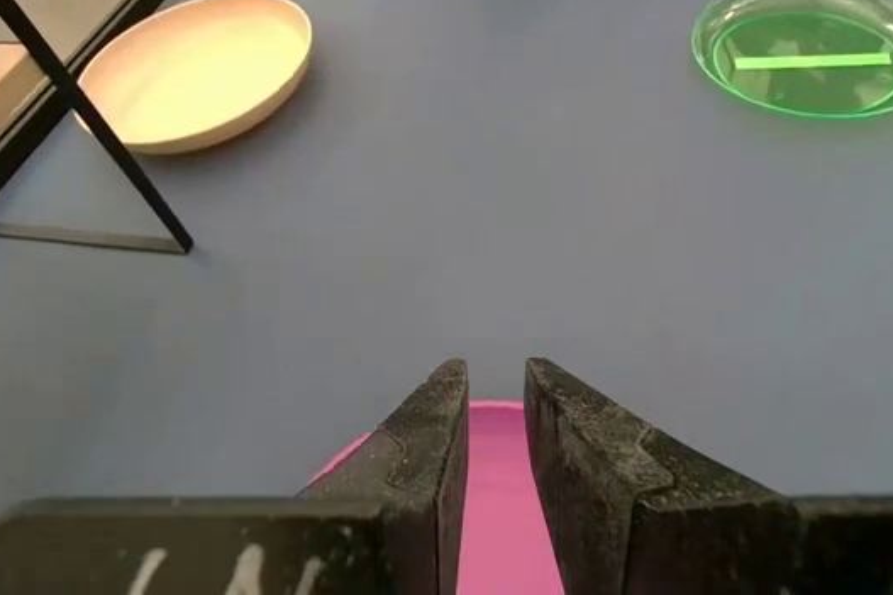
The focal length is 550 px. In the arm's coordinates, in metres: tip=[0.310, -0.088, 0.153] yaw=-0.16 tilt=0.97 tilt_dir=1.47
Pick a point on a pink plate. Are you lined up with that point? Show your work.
Pink plate: pixel (507, 560)
Spot straight below the gripper: (505, 549)
Offset right in the picture: about 0.001 m
Offset up in the picture: about -0.005 m
Picture right, in the arm's axes = (cos(yaw), sin(yaw)) = (cos(-0.16), sin(-0.16)) = (0.987, -0.159)
Picture up, in the arm's axes = (-sin(yaw), cos(yaw)) = (0.159, 0.987)
Move = offset right * picture right + offset up * picture up = 0.001 * (0.987, -0.159) + (-0.005) * (0.159, 0.987) = (0.000, -0.005) m
Target = tip + move = (0.310, -0.088) + (0.000, -0.005) = (0.310, -0.093) m
Length of the move = sqrt(0.000^2 + (-0.005)^2) = 0.005 m
Lined up (within 0.02 m)? 0.005 < 0.02, so yes
